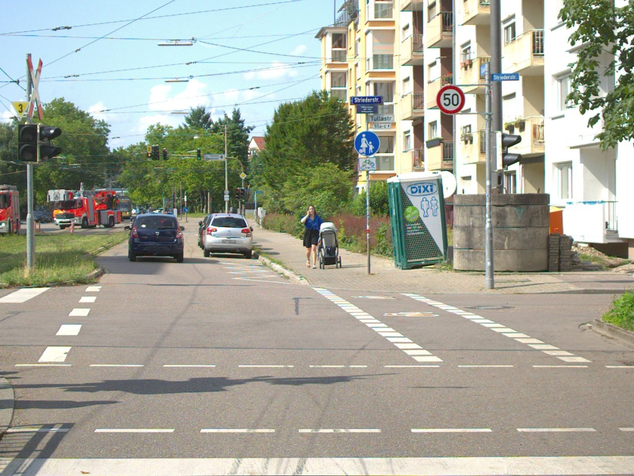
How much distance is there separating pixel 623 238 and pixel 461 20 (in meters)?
24.8

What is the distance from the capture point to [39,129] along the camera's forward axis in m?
27.2

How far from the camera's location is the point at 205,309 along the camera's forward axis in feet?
68.5

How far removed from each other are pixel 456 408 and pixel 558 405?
32.1 inches

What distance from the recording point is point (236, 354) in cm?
1414

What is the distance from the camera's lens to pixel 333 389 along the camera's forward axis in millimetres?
11242

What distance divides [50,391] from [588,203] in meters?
31.0

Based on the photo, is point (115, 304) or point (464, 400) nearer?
point (464, 400)

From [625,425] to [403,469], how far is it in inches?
90.8

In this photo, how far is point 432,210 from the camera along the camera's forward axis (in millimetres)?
33041

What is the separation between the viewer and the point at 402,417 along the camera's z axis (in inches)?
382

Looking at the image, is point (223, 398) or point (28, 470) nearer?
point (28, 470)

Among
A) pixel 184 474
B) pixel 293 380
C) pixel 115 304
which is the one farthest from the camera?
pixel 115 304

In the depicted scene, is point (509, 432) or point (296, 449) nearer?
point (296, 449)

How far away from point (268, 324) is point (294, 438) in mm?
9212

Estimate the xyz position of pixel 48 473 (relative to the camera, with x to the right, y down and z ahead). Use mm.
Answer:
(-1519, 1325, 7664)

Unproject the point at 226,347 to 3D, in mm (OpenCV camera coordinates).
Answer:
(-989, 1183, 14771)

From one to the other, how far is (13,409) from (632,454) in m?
4.55

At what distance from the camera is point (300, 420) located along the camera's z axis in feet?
31.4

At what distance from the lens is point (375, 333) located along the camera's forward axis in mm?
16747

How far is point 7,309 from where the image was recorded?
20.1 meters

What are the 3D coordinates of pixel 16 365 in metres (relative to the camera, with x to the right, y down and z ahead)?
(-2.87, 1.21, 12.91)

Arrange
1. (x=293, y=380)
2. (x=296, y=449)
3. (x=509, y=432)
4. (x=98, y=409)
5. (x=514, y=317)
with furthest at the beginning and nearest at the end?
(x=514, y=317), (x=293, y=380), (x=98, y=409), (x=509, y=432), (x=296, y=449)
